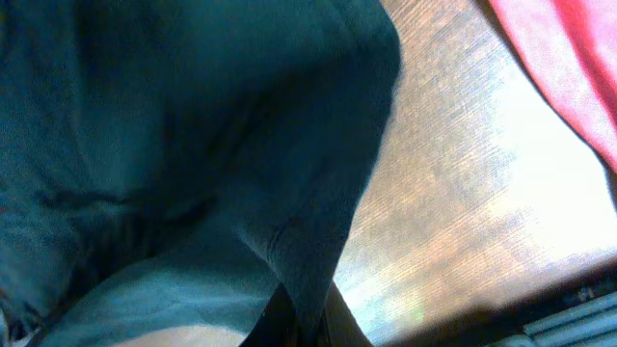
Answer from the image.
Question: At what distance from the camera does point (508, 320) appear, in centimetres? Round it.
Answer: 27 cm

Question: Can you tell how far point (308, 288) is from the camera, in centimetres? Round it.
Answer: 8 cm

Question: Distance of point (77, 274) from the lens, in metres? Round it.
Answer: 0.43 m

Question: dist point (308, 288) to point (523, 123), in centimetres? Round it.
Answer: 21 cm

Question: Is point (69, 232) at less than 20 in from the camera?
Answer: Yes

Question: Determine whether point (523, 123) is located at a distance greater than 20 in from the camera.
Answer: No

